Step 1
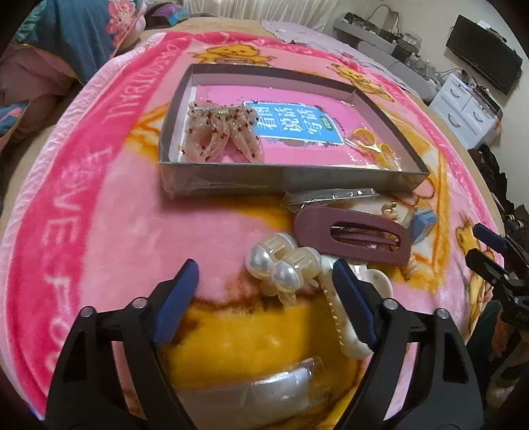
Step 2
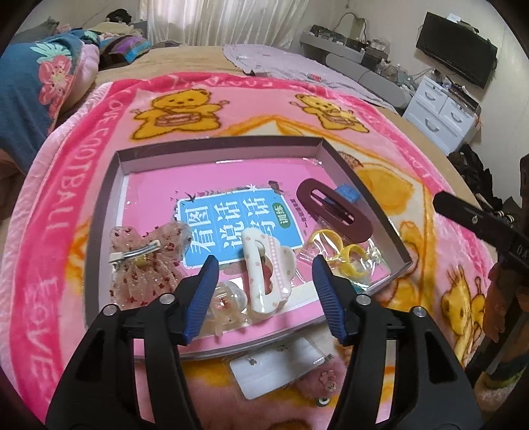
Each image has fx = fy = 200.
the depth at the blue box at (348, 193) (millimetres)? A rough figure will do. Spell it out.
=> two hundred thirty-eight millimetres
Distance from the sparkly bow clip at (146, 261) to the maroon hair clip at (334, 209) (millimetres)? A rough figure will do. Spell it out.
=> one hundred ninety-five millimetres
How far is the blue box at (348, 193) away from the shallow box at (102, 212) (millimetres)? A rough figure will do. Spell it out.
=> two hundred seventy-eight millimetres
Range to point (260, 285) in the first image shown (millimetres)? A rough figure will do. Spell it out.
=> one hundred twenty-eight millimetres
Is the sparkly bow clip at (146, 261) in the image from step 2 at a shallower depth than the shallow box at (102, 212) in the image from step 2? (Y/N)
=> Y
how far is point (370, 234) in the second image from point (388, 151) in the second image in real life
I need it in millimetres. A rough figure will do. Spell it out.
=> three hundred thirty-nine millimetres
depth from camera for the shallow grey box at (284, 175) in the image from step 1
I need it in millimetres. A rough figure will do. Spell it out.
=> one hundred fifty millimetres
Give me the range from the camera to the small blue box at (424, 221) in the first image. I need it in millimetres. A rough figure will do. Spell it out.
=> one hundred fifty-six millimetres
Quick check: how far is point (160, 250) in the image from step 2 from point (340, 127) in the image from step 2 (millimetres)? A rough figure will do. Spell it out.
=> four hundred fifty-five millimetres
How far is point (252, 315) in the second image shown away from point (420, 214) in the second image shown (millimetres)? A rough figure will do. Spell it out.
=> three hundred forty-one millimetres
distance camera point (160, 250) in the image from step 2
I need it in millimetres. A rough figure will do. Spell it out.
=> one hundred forty-six millimetres
